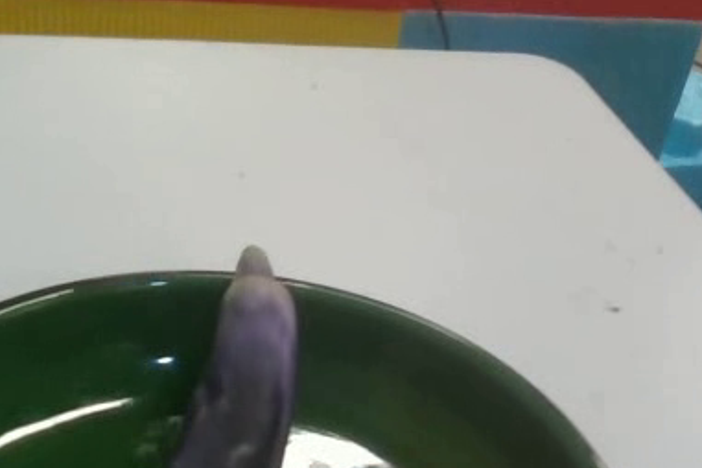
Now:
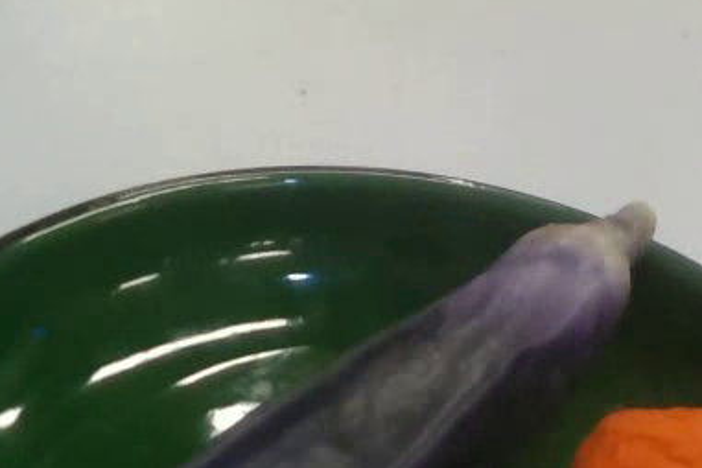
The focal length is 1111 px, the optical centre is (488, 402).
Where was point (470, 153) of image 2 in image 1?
[370, 234]
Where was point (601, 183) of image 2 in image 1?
[474, 264]
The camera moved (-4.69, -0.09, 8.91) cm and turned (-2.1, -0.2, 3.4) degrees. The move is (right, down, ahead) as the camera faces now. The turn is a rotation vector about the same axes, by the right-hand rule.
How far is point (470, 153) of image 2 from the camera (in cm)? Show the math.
Same point in image 1: (370, 234)
Lens distortion: small
Without the rotation = (370, 234) rotated by (2.1, 0.2, -3.4) degrees = (362, 199)
Parallax in x = 362 - 470 = -108 px
Pixels from centre = 362 - 488 = -126 px
Depth = (focal length · move right - pixels from centre · move ahead) / parallax = (1111 · (-4.69) - (-126) · 8.91) / (-108) = (-5210.59 - (-1122.66)) / (-108) = -4087.93 / (-108) = 37.9 cm
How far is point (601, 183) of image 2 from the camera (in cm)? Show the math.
Same point in image 1: (474, 264)
Lens distortion: small
Without the rotation = (474, 264) rotated by (2.1, 0.2, -3.4) degrees = (468, 223)
Parallax in x = 468 - 601 = -133 px
Pixels from centre = 468 - 488 = -20 px
Depth = (focal length · move right - pixels from centre · move ahead) / parallax = (1111 · (-4.69) - (-20) · 8.91) / (-133) = (-5210.59 - (-178.2)) / (-133) = -5032.39 / (-133) = 37.8 cm
